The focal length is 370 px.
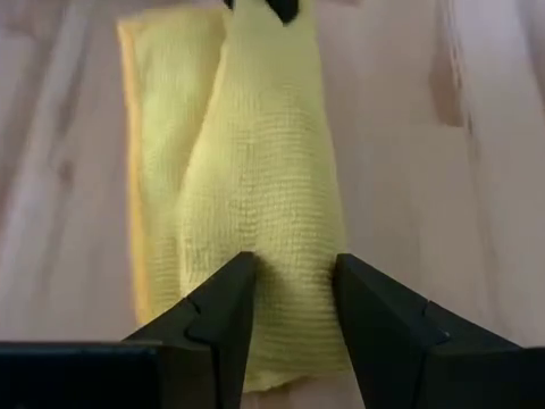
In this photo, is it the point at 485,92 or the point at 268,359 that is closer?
the point at 268,359

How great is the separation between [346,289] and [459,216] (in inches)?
3.24

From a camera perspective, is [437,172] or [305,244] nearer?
[305,244]

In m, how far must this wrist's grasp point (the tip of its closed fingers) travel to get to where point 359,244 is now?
0.04

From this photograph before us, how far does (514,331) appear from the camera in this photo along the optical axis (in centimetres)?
13.7

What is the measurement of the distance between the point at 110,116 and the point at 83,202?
3.6cm

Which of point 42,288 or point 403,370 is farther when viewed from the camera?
point 42,288

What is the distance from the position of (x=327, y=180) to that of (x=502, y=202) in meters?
0.09

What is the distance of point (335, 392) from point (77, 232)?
0.338 feet

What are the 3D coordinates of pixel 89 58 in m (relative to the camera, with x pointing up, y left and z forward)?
(0.060, 0.076, 0.150)

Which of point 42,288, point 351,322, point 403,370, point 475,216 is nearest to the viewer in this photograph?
point 403,370

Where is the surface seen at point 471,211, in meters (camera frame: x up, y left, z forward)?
(-0.003, -0.082, 0.151)

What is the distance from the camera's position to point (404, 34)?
0.591 feet

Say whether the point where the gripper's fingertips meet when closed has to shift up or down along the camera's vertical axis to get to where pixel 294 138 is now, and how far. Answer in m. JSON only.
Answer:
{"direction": "up", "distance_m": 0.040}

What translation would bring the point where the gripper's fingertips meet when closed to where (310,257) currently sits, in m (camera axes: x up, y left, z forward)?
(0.005, -0.002, -0.005)

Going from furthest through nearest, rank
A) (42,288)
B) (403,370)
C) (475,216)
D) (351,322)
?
(475,216) → (42,288) → (351,322) → (403,370)

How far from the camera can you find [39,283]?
119mm

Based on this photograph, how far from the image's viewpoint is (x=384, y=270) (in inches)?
5.41

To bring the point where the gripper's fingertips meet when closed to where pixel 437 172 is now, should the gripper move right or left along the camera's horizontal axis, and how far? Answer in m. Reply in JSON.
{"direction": "right", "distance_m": 0.061}

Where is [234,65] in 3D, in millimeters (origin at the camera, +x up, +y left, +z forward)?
(46, 13, 121)

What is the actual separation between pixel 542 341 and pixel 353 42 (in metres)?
0.15

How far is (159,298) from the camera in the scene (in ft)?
0.37

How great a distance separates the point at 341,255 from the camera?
0.346ft

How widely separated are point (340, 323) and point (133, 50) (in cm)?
12.1

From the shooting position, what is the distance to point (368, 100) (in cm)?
16.3

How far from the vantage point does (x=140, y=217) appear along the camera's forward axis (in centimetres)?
12.1

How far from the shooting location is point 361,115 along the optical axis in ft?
0.53
